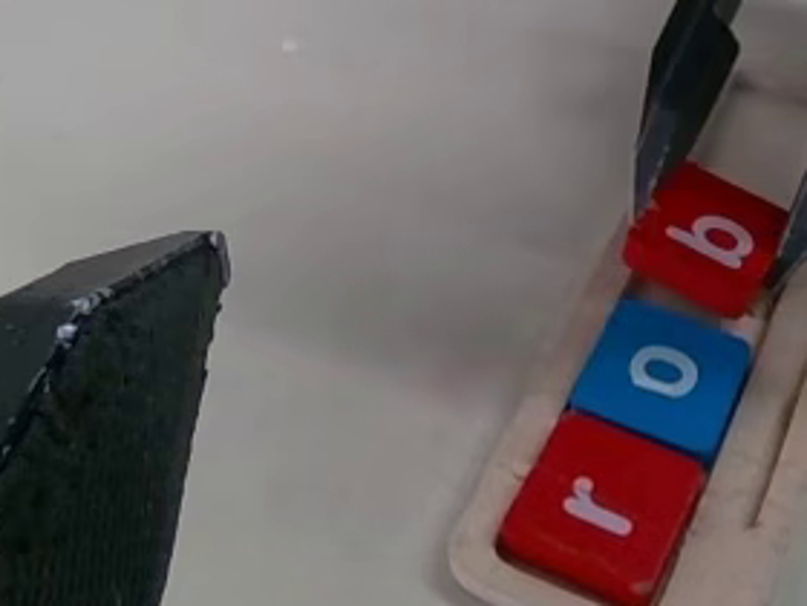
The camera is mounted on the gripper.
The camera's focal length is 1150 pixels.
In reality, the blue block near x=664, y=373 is 3.0 cm wide.
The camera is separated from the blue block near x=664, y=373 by 23.6 cm.
